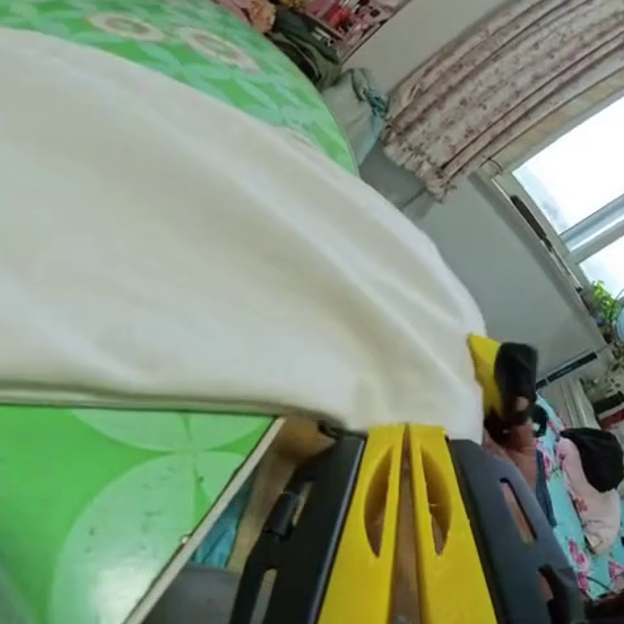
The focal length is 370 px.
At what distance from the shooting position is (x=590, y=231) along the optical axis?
2.215 metres

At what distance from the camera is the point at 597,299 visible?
2.189 meters

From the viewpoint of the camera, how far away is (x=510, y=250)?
216.4cm

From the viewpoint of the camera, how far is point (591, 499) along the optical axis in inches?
44.18

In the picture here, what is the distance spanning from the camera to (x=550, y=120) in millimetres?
1678

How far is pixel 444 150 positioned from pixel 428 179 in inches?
6.88

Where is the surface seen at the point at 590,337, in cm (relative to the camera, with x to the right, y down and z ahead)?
(208.7, 6.2, 231.3)

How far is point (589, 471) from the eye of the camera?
1.177 meters

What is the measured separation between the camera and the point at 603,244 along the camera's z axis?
2.159m

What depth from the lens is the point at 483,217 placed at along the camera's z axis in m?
2.099

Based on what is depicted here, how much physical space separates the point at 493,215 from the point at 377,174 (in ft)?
2.383

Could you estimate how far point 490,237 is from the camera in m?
2.149

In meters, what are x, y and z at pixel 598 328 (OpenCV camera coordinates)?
(2.116, -0.018, 2.265)

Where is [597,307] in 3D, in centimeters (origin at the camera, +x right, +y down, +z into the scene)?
(202.2, -17.4, 220.2)
